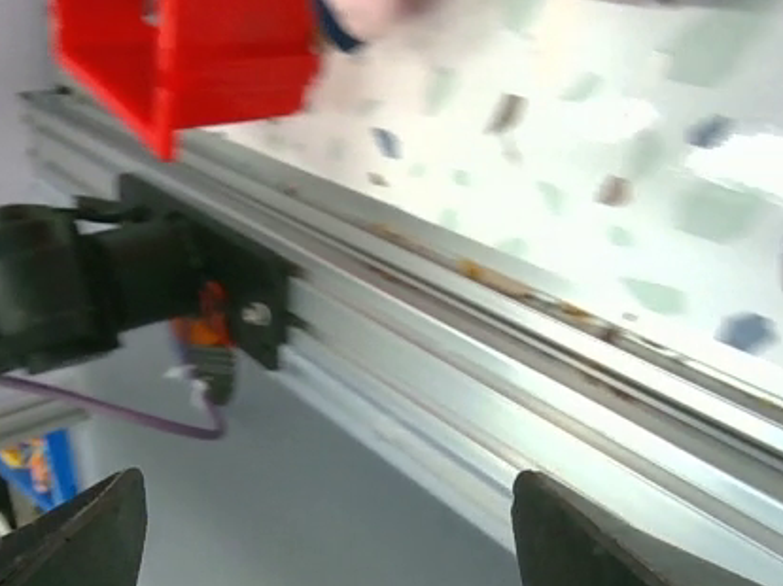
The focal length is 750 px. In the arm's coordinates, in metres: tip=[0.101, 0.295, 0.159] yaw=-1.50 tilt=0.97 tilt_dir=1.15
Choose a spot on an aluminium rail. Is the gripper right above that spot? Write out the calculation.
Aluminium rail: pixel (509, 390)
Spot straight below the gripper: (712, 324)
Offset right in the picture ≈ -0.076 m
Offset up in the picture ≈ -0.053 m
Picture right, in the arm's axes = (cos(yaw), sin(yaw)) = (cos(-1.50), sin(-1.50)) = (0.071, -0.997)
Picture up, in the arm's axes = (-sin(yaw), cos(yaw)) = (0.997, 0.071)
Move = offset right · picture right + offset up · picture up = -0.076 · (0.071, -0.997) + (-0.053) · (0.997, 0.071) = (-0.058, 0.072) m
Target = tip + move = (0.101, 0.295) + (-0.058, 0.072) = (0.043, 0.367) m
Length of the move = √((-0.058)² + 0.072²) = 0.092 m
Lined up (within 0.02 m)? 0.092 ≥ 0.02, so no
